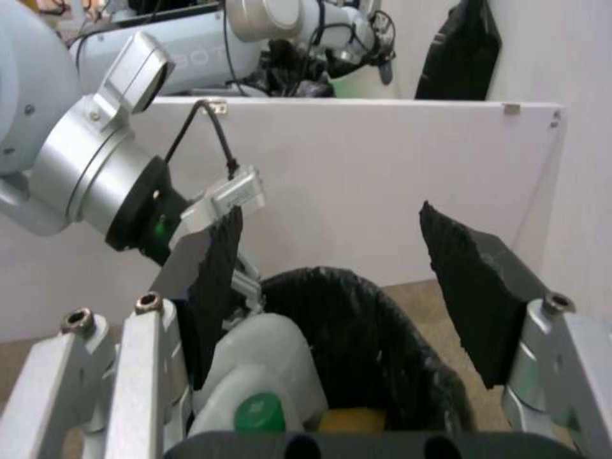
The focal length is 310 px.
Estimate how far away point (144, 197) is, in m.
0.247
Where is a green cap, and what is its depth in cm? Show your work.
Position in the image: (260, 412)
Edge pixels: (235, 412), (282, 411)
Size in pixels = √((282 − 235)² + (412 − 411)²) = 47 px
Actual size ≈ 3.9 cm
Distance from the camera = focal length × actual size ÷ size in pixels = 310 × 3.9 ÷ 47 = 25.7 cm
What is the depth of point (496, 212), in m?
0.862
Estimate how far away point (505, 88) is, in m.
0.954
